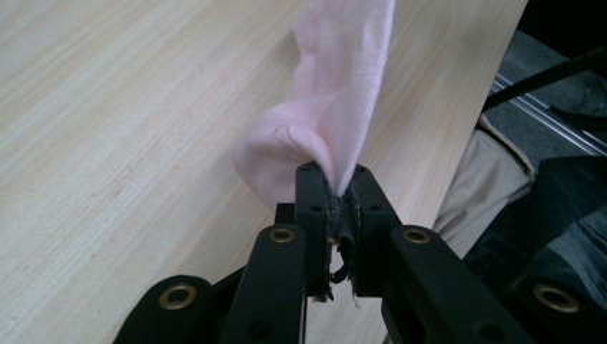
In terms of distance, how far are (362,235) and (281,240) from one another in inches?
0.81

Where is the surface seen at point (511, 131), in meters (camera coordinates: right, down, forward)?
(0.739, -0.146, 1.096)

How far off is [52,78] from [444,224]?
256mm

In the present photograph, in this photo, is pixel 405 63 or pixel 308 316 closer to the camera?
pixel 308 316

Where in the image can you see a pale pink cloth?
(337, 92)

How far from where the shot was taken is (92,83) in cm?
16.4

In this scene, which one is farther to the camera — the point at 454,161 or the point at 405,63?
the point at 405,63

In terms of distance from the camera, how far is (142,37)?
0.589 feet

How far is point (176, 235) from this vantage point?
14.7 cm

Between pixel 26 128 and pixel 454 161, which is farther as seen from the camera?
pixel 454 161

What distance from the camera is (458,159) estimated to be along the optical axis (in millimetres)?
192

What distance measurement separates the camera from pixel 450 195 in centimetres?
22.9

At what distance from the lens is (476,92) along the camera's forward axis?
215 mm

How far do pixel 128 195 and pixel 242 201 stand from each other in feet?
0.178

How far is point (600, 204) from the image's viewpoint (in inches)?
8.75

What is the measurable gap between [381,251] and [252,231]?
9.2 cm

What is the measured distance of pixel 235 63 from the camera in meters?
0.186

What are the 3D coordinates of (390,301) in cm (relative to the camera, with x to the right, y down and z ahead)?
(1.9, 2.9, 6.9)
